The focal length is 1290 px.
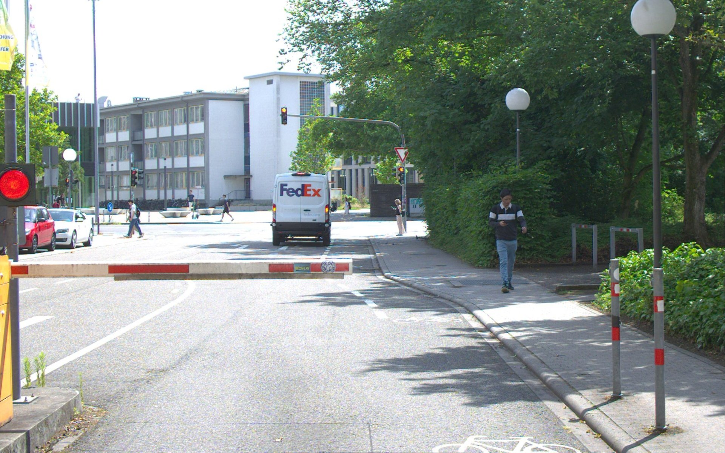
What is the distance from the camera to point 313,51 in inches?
1918

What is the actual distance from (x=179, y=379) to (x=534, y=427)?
3.56 meters

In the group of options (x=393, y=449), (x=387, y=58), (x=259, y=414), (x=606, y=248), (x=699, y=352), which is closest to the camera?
(x=393, y=449)

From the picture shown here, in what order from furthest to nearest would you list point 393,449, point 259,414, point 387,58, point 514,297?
point 387,58 > point 514,297 > point 259,414 > point 393,449

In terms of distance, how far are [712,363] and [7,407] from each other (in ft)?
21.3

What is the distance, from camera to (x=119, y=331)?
15242 mm

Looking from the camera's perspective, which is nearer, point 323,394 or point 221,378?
point 323,394

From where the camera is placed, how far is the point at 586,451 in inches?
319

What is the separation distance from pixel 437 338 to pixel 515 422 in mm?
5577

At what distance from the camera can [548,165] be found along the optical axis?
28.7m

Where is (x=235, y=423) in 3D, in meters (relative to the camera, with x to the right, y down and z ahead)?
(-0.86, 1.38, 8.92)

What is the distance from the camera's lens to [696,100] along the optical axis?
27.5 m

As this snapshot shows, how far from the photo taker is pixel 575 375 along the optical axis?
11207 mm

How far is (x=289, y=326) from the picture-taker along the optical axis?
16.0 metres

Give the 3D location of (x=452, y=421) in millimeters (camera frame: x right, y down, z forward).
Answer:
(648, 1399, 9112)

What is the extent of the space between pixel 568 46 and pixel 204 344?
45.5 feet

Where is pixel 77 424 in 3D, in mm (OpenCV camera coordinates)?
(-1892, 1351, 8675)

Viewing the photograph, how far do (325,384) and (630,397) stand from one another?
2.64 m

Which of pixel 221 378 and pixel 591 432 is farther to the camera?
pixel 221 378

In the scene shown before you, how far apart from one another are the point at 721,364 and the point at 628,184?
2433cm

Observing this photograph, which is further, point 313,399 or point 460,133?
point 460,133

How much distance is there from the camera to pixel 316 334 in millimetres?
14958

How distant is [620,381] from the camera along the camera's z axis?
1071 centimetres
